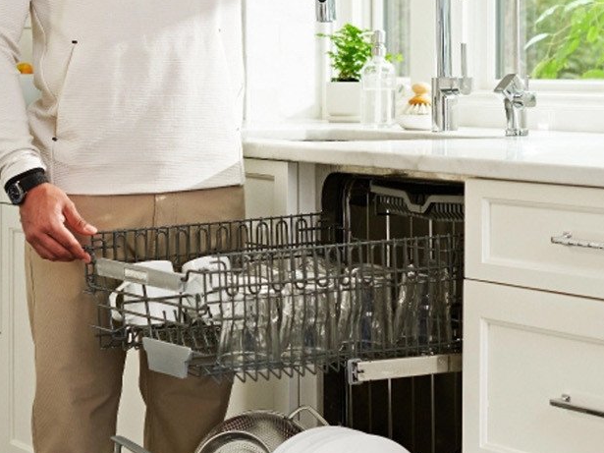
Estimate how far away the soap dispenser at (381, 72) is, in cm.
374.4
